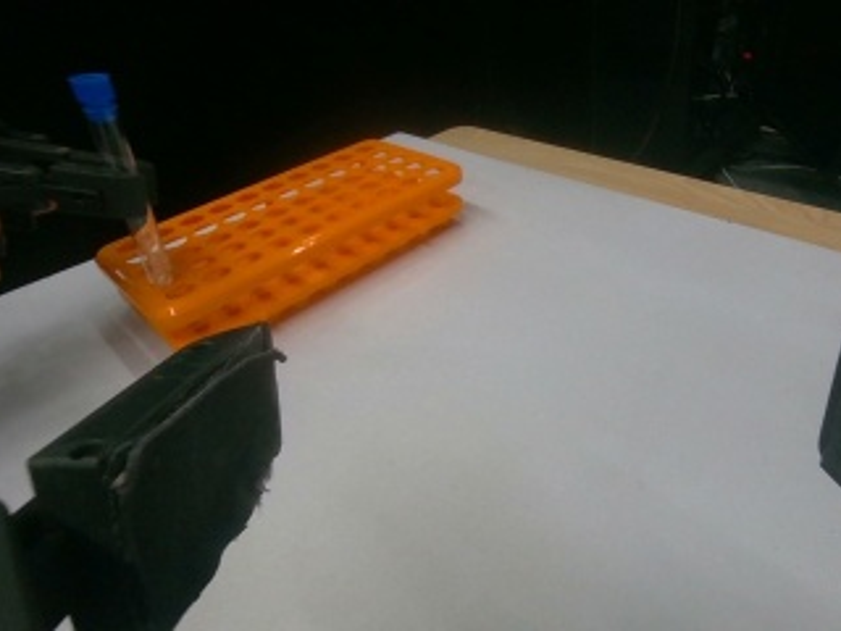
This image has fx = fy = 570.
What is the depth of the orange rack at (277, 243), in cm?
38.5
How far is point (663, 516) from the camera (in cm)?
24.2
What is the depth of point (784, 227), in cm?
45.3
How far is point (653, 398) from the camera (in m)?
0.30
